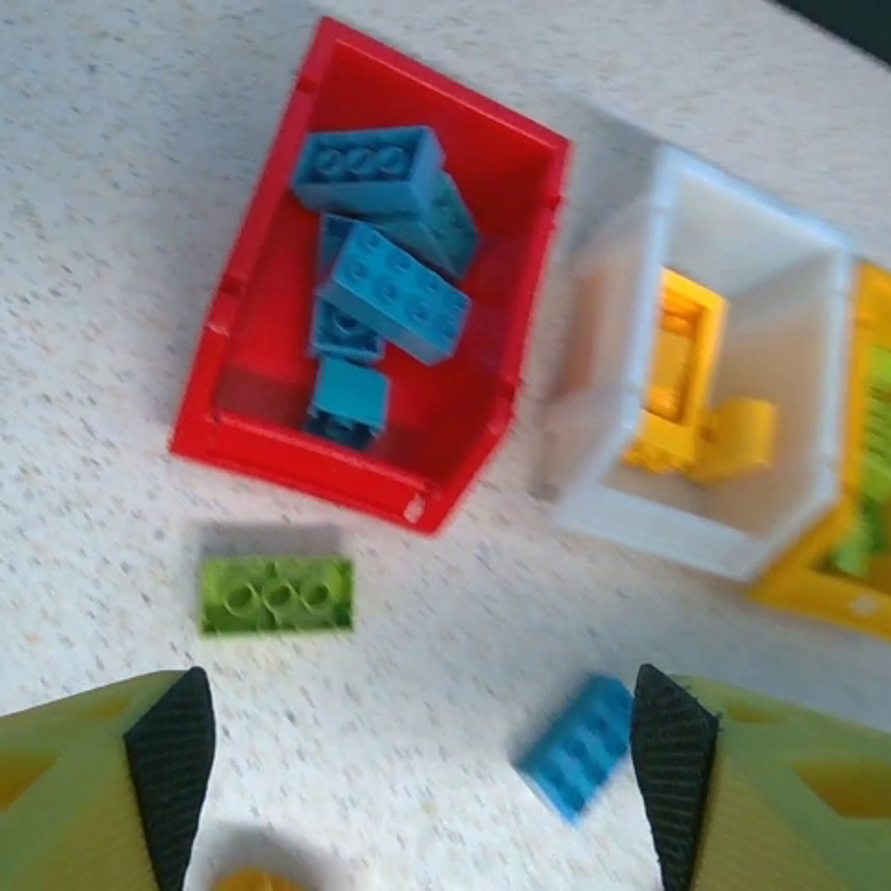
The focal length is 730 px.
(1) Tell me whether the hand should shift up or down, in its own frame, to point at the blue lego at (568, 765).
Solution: In the end effector's frame, the vertical direction toward the blue lego at (568, 765) is down.
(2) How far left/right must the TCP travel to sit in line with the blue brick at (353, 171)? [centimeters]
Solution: Probably 3.3 cm left.
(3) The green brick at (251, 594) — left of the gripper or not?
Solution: Yes
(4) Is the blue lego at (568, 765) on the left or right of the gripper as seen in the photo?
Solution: That's right.
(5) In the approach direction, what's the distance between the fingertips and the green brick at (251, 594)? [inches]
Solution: 6.6 in forward.
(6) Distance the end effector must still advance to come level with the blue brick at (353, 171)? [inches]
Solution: 10.9 in forward.
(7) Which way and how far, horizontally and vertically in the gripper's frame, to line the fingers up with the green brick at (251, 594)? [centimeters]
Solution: It's 7.1 cm left and 11.7 cm down in the gripper's frame.
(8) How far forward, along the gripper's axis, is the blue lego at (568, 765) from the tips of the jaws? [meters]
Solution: The blue lego at (568, 765) is 0.162 m ahead.
